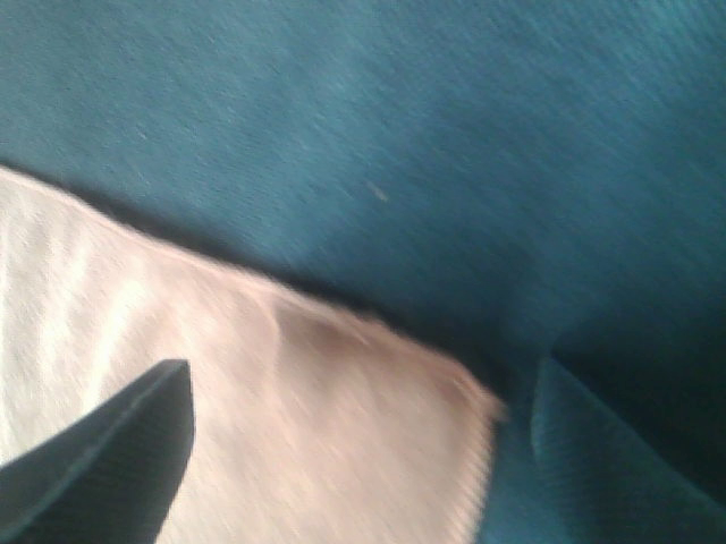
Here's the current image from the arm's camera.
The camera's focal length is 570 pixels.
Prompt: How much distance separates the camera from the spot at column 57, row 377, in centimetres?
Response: Estimated at 17.7 cm.

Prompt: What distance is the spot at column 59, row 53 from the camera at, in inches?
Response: It's roughly 6.4 in from the lens.

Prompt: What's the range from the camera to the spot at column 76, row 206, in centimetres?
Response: About 16.7 cm.

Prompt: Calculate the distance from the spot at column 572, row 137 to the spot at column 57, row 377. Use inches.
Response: Looks like 6.4 in.

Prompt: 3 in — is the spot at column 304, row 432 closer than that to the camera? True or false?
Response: false

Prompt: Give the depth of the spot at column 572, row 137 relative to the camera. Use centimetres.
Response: About 10.8 cm.

